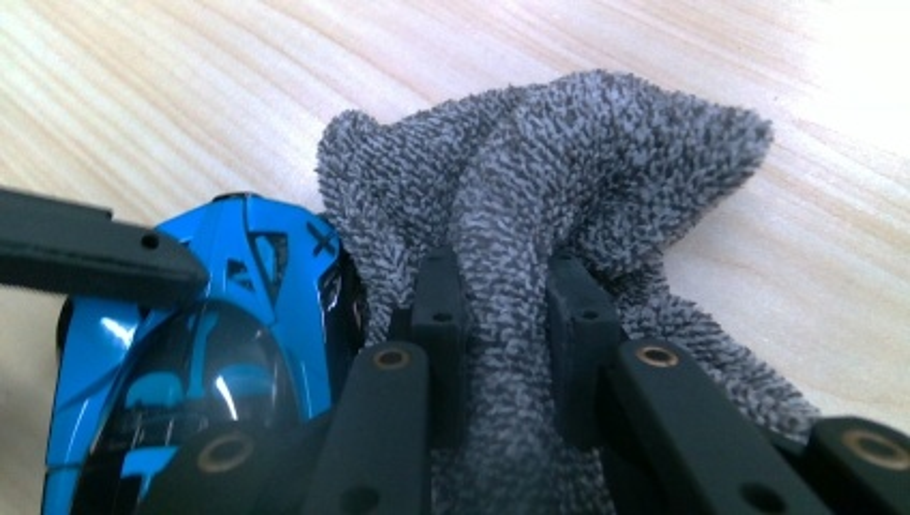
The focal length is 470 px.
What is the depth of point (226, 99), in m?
0.149
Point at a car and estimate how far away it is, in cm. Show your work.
Position in the image: (232, 359)
Edge pixels: (53, 417), (350, 263)
Span in the image = sqrt((350 - 53)^2 + (417 - 263)^2) = 335 px
Physical span: about 7.0 cm
Depth = focal length * physical span / span in the image = 470 * 7.0 / 335 = 9.8 cm
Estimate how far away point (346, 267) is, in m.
0.097
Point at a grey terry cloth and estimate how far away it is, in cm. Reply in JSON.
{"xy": [586, 164], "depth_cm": 8.2}
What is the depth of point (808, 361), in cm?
11.1
